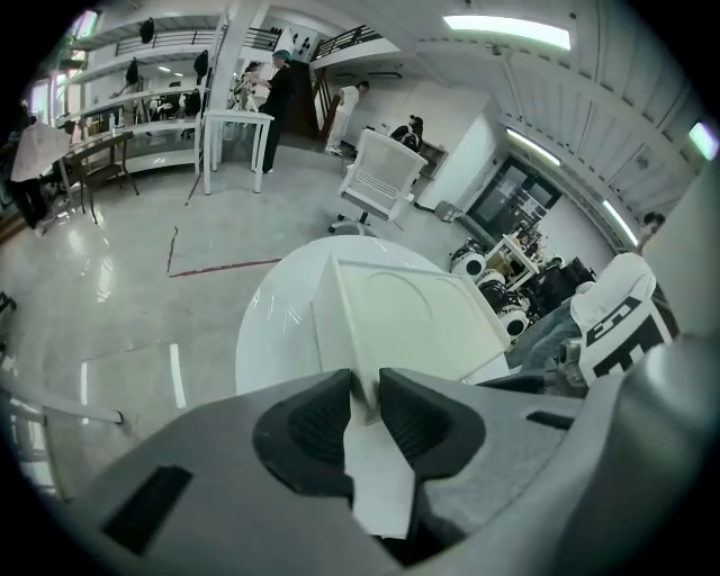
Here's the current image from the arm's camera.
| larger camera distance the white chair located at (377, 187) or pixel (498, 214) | Pixel (498, 214). |
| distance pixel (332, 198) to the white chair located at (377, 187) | 1.09 meters. |
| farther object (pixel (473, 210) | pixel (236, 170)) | Pixel (473, 210). |
